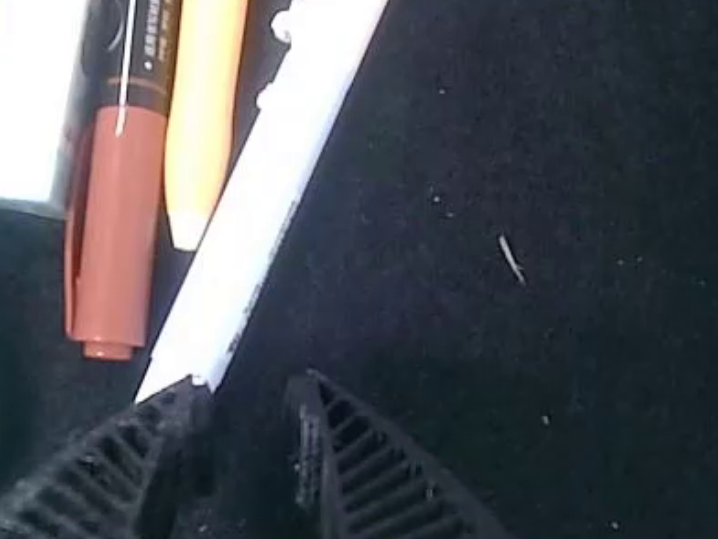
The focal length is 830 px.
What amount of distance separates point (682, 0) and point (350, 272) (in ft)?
0.256

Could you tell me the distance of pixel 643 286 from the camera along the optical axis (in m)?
0.151

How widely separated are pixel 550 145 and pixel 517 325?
33mm

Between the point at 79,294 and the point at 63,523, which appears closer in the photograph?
the point at 63,523

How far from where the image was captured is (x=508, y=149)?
0.498 feet

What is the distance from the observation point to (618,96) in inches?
6.12

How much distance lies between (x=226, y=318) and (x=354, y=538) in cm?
4.9

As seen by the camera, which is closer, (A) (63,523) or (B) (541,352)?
(A) (63,523)

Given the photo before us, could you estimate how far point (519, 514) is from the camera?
143 mm

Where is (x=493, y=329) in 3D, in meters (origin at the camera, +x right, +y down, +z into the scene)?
(0.023, 0.010, 0.147)

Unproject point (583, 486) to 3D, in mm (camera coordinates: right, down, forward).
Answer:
(37, 37, 145)

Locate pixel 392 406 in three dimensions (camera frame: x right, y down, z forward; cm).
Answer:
(0.6, 2.3, 14.3)

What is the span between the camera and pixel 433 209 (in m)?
0.149

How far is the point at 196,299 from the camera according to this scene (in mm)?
134

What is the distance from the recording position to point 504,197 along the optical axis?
0.150m

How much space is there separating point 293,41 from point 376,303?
47mm

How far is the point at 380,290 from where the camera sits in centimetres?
14.5

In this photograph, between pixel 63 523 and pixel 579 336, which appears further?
pixel 579 336

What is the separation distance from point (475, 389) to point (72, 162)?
7.8cm

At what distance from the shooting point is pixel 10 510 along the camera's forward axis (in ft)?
0.309

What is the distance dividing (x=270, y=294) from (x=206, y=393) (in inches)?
0.95
